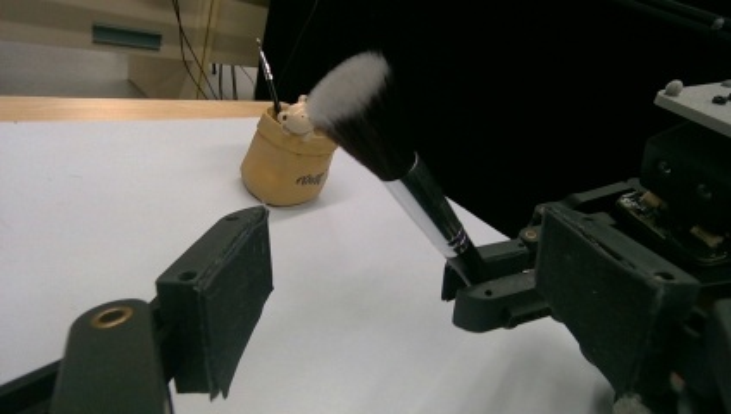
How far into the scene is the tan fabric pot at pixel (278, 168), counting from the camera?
0.338 m
